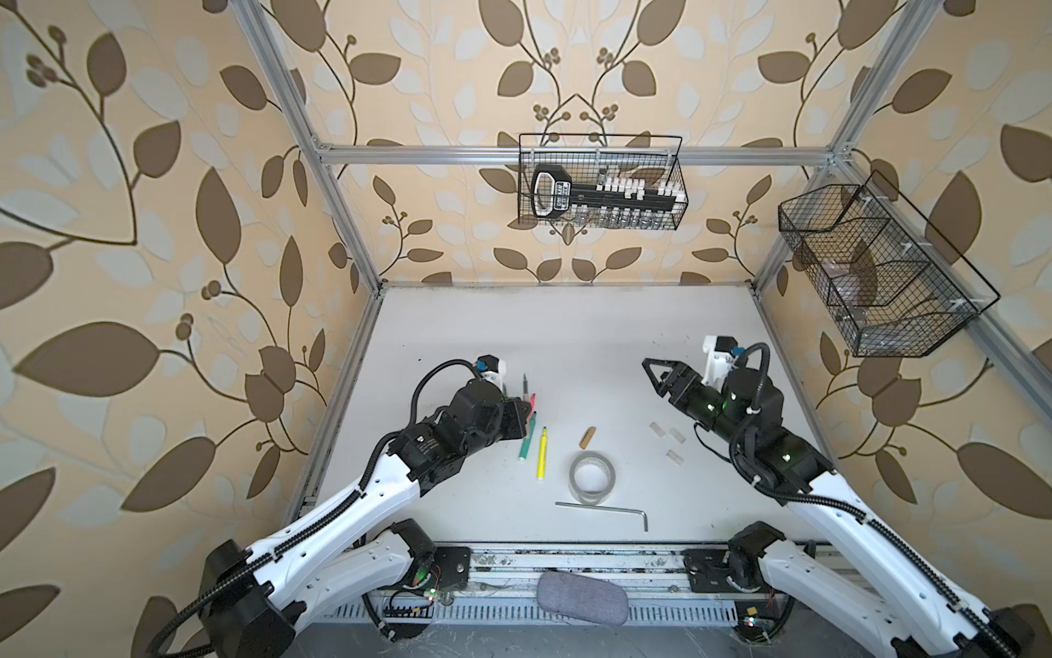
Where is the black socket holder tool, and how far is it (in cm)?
(554, 194), 85.3 cm
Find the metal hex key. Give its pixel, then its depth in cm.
(606, 508), 82.3 cm
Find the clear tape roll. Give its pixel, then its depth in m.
(593, 477), 0.863 m
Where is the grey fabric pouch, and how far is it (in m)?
(576, 597), 0.694 m
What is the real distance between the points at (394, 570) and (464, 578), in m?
0.183
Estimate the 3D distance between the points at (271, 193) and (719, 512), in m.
1.110
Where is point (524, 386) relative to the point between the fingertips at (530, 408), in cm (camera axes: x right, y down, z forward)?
-1.1, -4.0, 1.5
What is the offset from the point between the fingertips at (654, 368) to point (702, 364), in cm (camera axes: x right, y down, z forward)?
5.5, -1.5, -8.3
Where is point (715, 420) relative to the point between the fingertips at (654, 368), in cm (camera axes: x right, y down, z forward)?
5.5, 6.5, -13.3
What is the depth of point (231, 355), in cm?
71.1
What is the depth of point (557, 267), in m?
1.220
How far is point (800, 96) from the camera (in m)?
0.847
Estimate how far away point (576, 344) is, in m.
1.079
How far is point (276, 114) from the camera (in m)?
0.839
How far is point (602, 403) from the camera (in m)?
0.974
